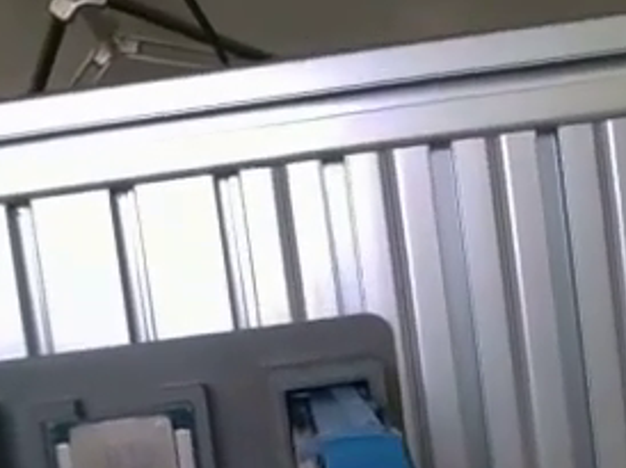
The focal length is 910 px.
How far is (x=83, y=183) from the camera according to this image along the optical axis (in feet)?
1.10

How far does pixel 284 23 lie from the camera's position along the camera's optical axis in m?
1.08

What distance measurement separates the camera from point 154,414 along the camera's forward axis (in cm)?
31.2

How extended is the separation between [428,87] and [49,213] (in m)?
0.15

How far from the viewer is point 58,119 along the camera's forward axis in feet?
1.10

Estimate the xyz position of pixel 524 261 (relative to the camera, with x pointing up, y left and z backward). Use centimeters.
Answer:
(-1.1, -7.8, -34.2)

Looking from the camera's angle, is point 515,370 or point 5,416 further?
point 515,370

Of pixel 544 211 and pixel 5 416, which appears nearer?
pixel 5 416

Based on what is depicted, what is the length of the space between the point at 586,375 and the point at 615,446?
0.03 meters

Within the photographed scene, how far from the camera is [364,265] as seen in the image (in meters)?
0.34

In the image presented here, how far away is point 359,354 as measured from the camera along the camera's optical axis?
32.8cm

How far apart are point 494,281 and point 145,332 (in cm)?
13.1

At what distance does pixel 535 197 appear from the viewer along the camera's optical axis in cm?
34.4

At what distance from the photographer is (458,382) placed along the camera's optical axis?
1.105ft

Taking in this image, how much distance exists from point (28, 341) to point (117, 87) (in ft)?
0.32

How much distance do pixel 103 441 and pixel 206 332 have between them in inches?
2.13

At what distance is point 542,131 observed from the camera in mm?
350

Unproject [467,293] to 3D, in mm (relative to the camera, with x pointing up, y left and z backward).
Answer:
(-23, -57, -341)

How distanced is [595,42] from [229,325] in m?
0.17

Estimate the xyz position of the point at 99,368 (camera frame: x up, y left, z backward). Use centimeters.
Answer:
(-4.9, 7.7, -32.1)
